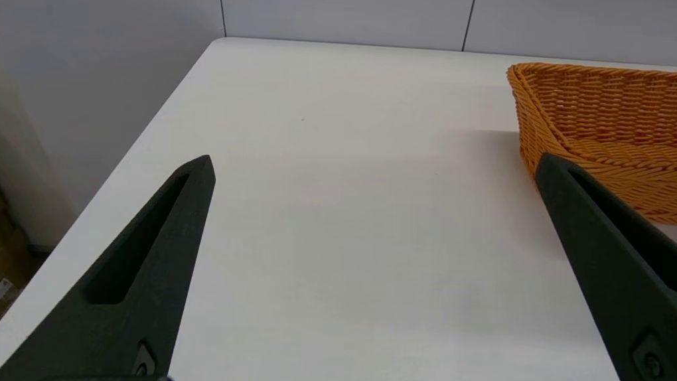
### I want to know how far pixel (210, 288) is from the camera. Use cm. Roughly is fine.
33 cm

### Which is closest to the camera between pixel (48, 200) and pixel (480, 6)?
pixel (480, 6)

### Please determine how far apart pixel (459, 83) and pixel (210, 288) are. Use cm. Roughly is fine.
47 cm

### What's the straight distance from pixel (48, 200) over to pixel (480, 6)? Use cm. Roughly is fine.
106 cm

### Give the depth of pixel (459, 83) relative to the camera. Use cm. Roughly is fine.
63 cm

### At what distance from the camera does pixel (158, 366) appear? Use cm. Roughly is fine.
8 cm

